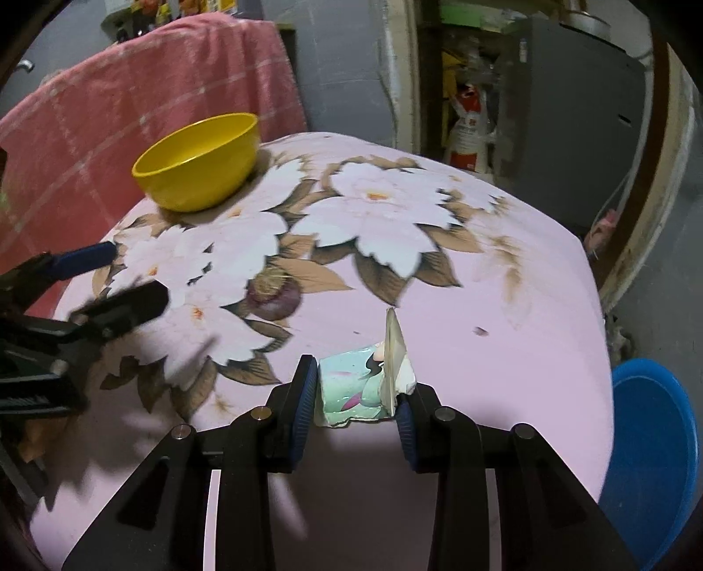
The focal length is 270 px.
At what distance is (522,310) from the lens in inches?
4.83

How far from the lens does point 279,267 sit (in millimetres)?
168

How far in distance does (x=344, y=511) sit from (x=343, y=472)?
0.057 feet

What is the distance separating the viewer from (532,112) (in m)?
0.557

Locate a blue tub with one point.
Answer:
(649, 439)

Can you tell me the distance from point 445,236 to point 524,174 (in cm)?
90.0

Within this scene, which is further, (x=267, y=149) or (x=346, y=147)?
(x=267, y=149)

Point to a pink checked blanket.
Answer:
(132, 96)

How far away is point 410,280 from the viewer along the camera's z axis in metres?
0.146

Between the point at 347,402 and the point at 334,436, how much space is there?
0.055 feet

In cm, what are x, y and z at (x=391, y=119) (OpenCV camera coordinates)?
(9.3, -37.6, 49.7)

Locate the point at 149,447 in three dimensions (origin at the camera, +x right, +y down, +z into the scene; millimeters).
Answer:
(-101, 79, 92)

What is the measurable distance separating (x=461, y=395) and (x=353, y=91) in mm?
602

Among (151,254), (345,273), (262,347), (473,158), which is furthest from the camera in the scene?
(473,158)

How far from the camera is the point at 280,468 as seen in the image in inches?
2.44

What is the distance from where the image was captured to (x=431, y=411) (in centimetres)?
7.9

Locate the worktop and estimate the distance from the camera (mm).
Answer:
[505,351], 113 mm

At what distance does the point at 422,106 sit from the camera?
511 mm

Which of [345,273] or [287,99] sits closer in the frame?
[345,273]

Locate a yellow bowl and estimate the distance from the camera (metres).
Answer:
(197,161), 0.170 metres

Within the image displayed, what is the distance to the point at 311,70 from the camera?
0.446 meters

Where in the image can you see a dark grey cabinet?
[570, 96]
